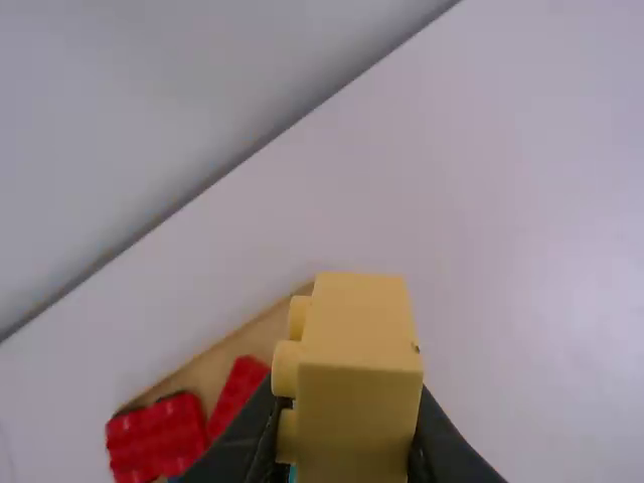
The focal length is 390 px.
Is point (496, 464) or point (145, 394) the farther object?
point (145, 394)

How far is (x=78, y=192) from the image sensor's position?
1.078 ft

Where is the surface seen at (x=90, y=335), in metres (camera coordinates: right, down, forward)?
(-0.239, 0.090, 0.387)

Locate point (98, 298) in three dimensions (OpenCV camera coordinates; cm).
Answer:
(-23.3, 5.3, 39.1)

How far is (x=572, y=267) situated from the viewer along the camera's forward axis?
26.1cm

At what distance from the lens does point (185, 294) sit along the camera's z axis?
357 mm

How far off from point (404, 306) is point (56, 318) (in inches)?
17.52

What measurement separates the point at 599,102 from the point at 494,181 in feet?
0.284

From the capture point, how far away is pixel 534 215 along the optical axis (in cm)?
27.3

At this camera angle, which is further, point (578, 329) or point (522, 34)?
point (522, 34)

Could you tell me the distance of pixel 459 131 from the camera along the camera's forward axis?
0.975 ft

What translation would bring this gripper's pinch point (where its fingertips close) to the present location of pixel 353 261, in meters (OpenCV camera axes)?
(0.018, -0.022, 0.215)

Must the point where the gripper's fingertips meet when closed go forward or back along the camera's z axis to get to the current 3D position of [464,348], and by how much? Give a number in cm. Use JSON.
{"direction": "forward", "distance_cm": 18.1}

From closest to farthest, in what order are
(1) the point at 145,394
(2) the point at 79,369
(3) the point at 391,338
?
(3) the point at 391,338 → (1) the point at 145,394 → (2) the point at 79,369

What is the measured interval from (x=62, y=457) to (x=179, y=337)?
0.575ft

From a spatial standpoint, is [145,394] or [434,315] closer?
[434,315]

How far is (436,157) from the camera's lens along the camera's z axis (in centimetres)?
30.0

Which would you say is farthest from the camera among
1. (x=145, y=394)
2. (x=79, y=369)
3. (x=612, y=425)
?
(x=79, y=369)

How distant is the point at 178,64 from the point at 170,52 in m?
0.012

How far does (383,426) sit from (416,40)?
32.6 centimetres

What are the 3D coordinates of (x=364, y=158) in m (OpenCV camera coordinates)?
(0.028, -0.070, 0.319)

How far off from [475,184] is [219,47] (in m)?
0.207

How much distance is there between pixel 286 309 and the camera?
0.322m

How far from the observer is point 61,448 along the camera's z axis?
379mm

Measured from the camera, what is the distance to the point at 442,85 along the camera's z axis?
306 mm

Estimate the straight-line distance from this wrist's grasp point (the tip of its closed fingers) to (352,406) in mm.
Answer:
28

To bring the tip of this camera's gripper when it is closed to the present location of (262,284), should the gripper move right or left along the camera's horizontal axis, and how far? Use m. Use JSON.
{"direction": "left", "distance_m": 0.059}
